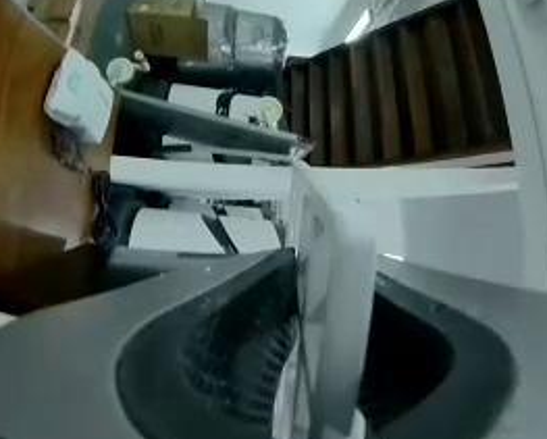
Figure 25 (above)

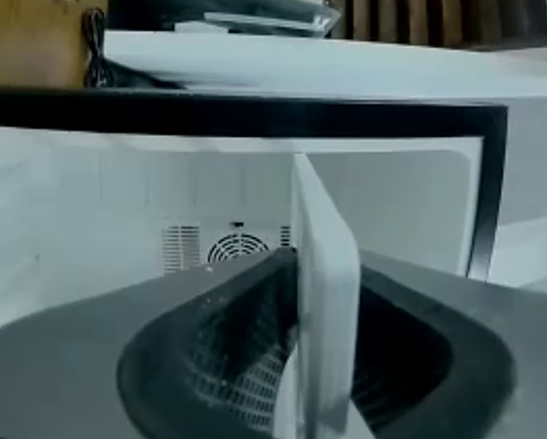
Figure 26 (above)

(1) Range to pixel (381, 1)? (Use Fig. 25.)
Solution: 2.8 m
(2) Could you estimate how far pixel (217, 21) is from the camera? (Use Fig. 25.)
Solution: 2.0 m
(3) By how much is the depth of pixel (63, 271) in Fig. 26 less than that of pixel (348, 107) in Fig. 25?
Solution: 2.4 m
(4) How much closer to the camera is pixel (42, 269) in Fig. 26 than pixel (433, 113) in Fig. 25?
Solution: 1.8 m
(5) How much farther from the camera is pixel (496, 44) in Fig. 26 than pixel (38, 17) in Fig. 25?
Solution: 0.5 m
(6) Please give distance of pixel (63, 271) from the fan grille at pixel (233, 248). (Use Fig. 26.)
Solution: 0.2 m
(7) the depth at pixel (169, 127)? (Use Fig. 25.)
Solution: 1.6 m
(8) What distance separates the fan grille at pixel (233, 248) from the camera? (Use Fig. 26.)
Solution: 0.4 m
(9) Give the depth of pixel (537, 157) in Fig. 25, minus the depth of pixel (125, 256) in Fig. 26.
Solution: 1.0 m
